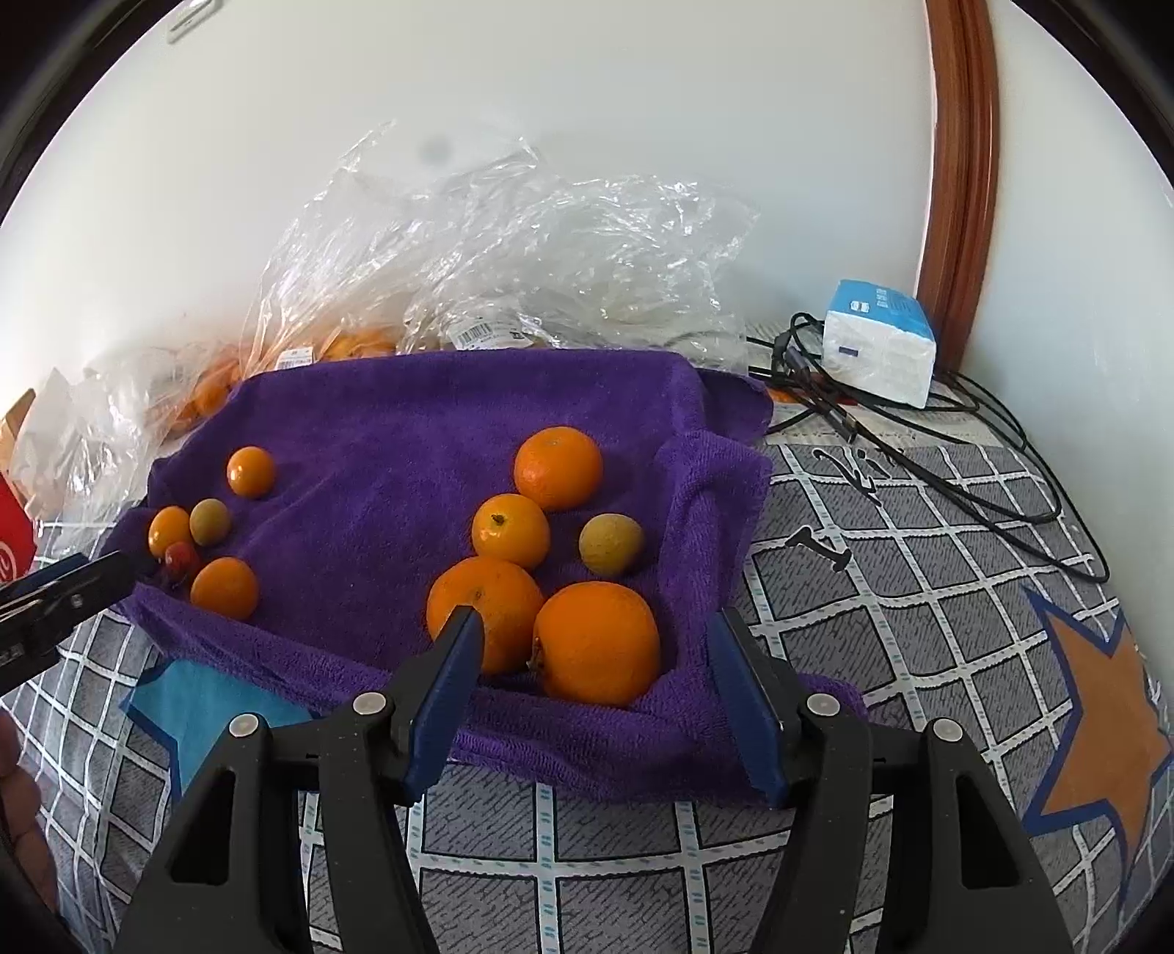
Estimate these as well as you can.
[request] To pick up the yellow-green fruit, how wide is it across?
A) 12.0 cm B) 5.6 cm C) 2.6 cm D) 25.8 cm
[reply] C
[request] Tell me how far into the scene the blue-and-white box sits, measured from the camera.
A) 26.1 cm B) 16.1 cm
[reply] A
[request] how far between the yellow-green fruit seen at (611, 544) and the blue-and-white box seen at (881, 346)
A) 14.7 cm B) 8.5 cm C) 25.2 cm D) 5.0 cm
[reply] C
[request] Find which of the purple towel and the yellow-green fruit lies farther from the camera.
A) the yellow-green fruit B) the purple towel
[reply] B
